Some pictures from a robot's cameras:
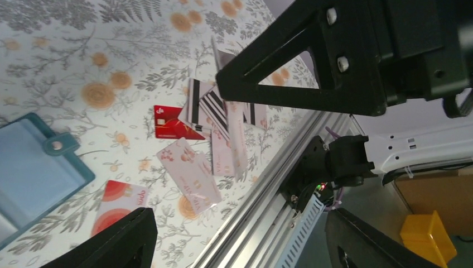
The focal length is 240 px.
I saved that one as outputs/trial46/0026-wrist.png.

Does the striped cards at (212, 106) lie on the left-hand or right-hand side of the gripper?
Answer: left
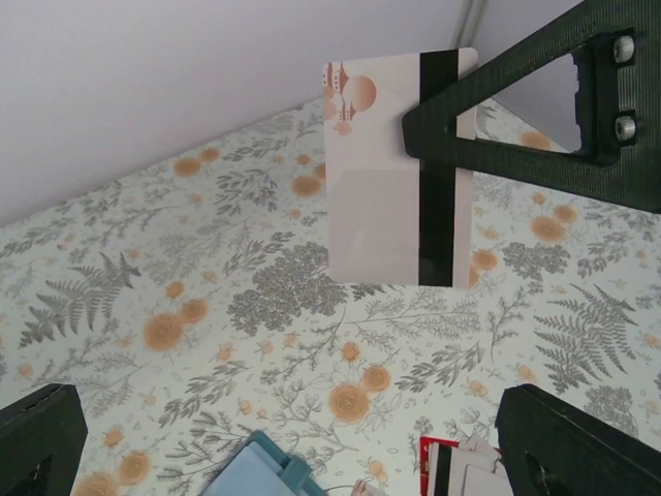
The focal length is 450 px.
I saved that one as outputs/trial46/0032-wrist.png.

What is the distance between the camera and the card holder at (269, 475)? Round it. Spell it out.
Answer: forty-one centimetres
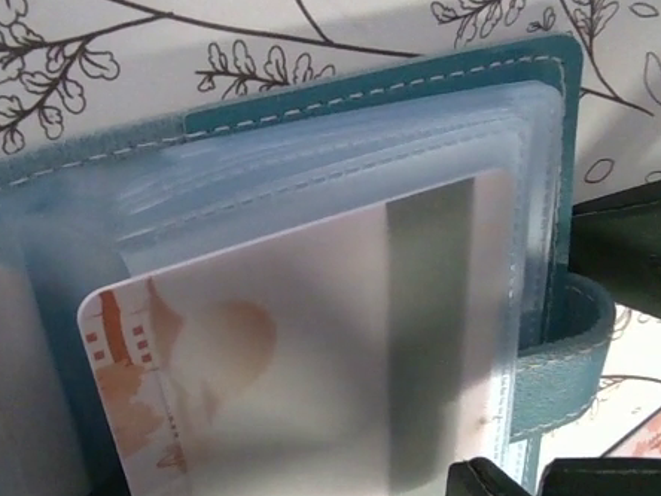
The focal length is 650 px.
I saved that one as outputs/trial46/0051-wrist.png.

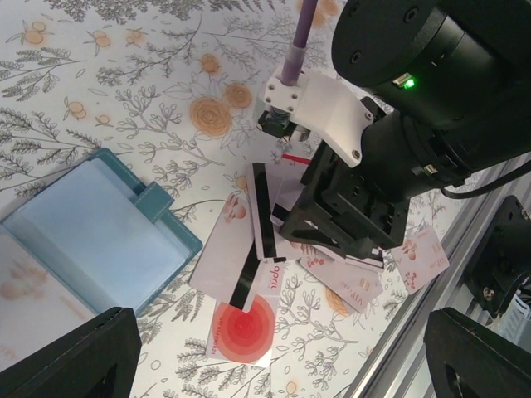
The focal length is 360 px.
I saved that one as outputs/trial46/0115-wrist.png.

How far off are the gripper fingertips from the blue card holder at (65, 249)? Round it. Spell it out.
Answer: nineteen centimetres
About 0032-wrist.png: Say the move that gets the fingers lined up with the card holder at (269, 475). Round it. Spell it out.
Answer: left by two centimetres / down by twenty-nine centimetres
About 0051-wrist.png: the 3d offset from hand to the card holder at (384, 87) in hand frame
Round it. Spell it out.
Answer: right by one centimetre / up by six centimetres / forward by two centimetres
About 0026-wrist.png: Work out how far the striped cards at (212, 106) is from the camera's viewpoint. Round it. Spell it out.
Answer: forty-three centimetres
